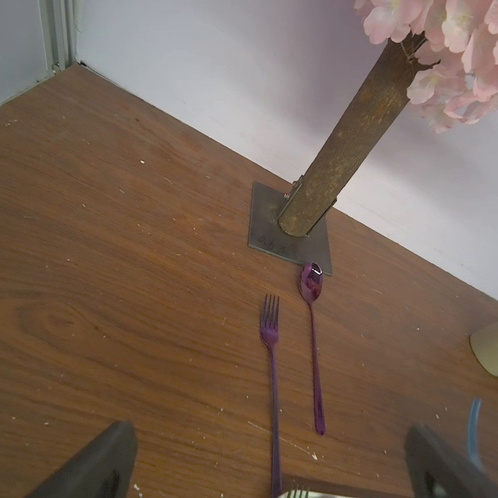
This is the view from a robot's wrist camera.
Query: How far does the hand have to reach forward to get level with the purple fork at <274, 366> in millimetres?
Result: approx. 186 millimeters
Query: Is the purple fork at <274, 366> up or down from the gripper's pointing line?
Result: down
